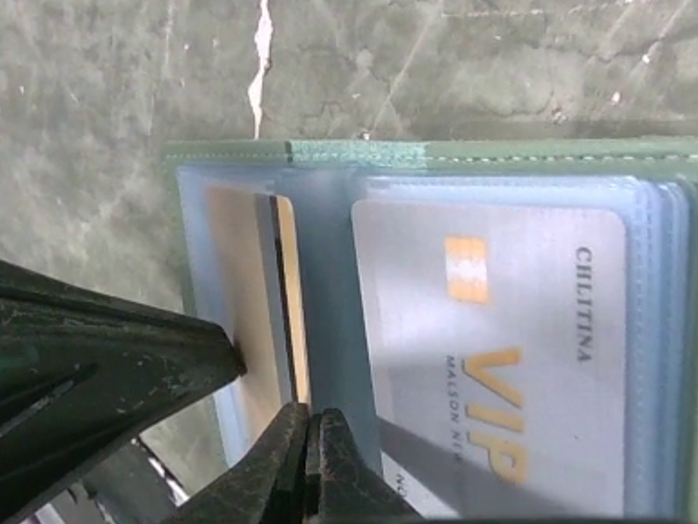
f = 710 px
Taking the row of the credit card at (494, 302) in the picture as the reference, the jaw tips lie below it.
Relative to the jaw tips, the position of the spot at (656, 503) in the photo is lower.
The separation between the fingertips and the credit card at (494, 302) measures 4.8 cm.
